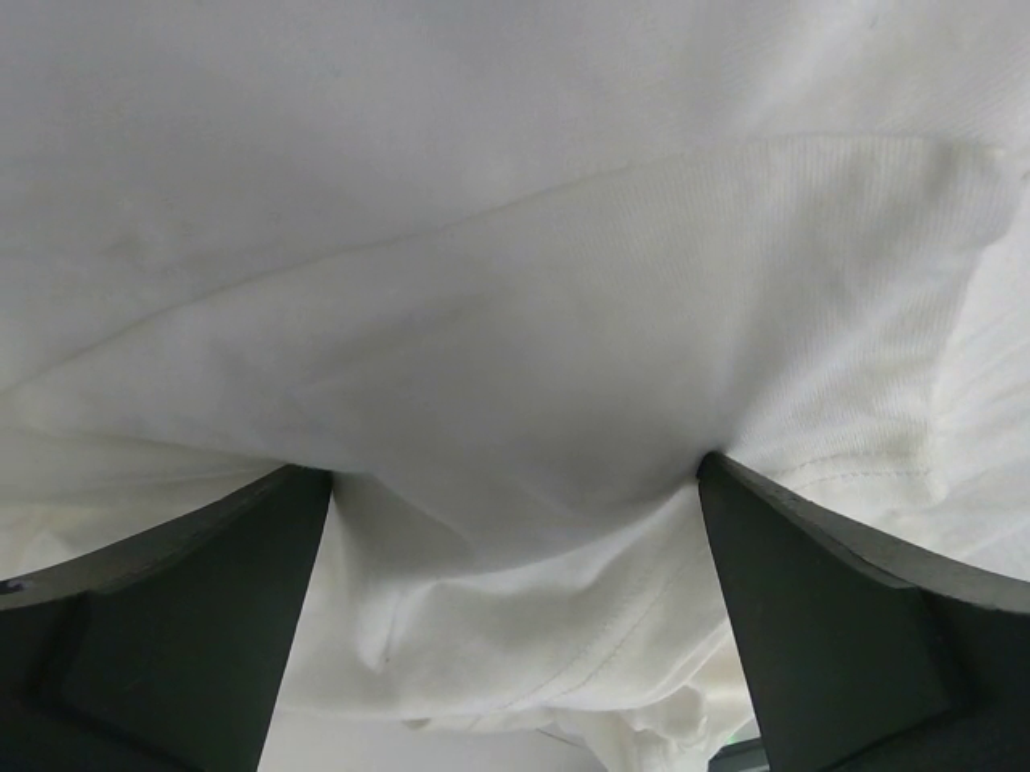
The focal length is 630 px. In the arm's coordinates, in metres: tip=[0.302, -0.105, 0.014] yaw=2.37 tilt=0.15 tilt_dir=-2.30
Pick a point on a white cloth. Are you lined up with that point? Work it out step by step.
White cloth: pixel (488, 261)
Spot straight below the gripper: (511, 468)
Error right in the image ≈ -0.003 m
Error up in the image ≈ 0.055 m
Image right, in the arm's axes = (cos(yaw), sin(yaw)) = (cos(2.37), sin(2.37)) = (-0.717, 0.697)
Image up, in the arm's axes = (-sin(yaw), cos(yaw)) = (-0.697, -0.717)
Move = error right × image right + error up × image up = -0.003 × (-0.717, 0.697) + 0.055 × (-0.697, -0.717) = (-0.036, -0.042) m
Target = tip + move = (0.302, -0.105) + (-0.036, -0.042) = (0.266, -0.147) m
Distance to move = √((-0.036)² + (-0.042)²) = 0.055 m
Lined up (within 0.02 m)? 0.055 ≥ 0.02, so no
